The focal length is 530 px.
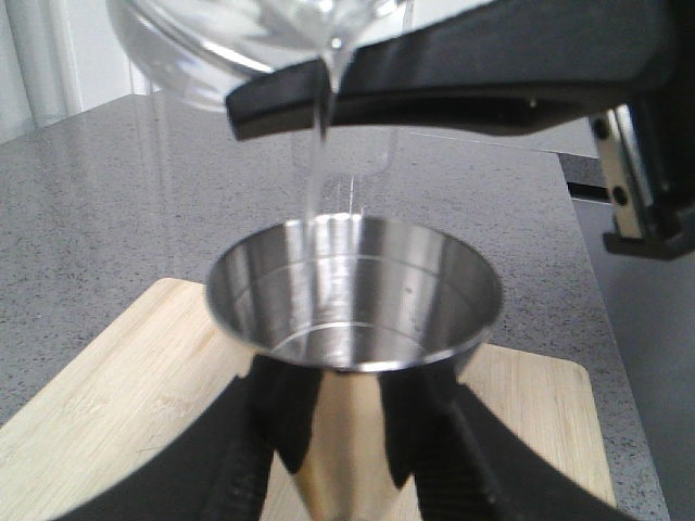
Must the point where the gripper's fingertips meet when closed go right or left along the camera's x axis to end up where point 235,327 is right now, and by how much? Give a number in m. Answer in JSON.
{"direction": "left", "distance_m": 0.019}

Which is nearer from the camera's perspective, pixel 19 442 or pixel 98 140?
pixel 19 442

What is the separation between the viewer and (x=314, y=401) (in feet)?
0.243

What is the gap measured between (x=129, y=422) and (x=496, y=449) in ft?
0.743

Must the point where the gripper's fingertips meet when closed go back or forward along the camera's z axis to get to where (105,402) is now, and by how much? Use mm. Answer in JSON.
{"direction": "forward", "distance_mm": 152}

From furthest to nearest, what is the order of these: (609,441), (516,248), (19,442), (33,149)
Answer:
(33,149)
(516,248)
(609,441)
(19,442)

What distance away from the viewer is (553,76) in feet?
0.287

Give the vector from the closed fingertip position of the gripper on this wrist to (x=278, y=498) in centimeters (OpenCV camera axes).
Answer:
(-2.9, 7.8, 11.4)

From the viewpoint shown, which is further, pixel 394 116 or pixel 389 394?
pixel 394 116

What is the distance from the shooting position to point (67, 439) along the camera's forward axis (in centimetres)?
24.7

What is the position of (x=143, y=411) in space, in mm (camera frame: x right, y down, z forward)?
(-100, 85, 264)

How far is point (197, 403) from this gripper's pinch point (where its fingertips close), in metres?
0.179

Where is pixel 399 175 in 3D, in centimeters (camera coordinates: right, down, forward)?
(5.9, -7.3, 61.8)

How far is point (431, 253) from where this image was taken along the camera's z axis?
0.104 metres

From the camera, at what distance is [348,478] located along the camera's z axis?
0.089 m

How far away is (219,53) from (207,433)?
0.230 feet

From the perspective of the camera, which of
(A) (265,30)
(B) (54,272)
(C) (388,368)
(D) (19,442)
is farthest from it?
(B) (54,272)

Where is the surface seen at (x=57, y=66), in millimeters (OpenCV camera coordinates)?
(-372, -220, 691)

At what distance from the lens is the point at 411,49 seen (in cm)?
8.8

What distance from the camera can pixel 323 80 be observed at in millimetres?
88

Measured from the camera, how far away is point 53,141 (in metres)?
0.628

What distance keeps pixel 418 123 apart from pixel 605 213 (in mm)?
714

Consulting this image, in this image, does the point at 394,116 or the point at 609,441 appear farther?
the point at 609,441

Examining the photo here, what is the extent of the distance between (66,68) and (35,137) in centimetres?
12.6

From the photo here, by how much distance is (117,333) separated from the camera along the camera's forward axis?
1.030 ft

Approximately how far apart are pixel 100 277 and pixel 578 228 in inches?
17.03

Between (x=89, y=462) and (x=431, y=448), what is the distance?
0.641 ft
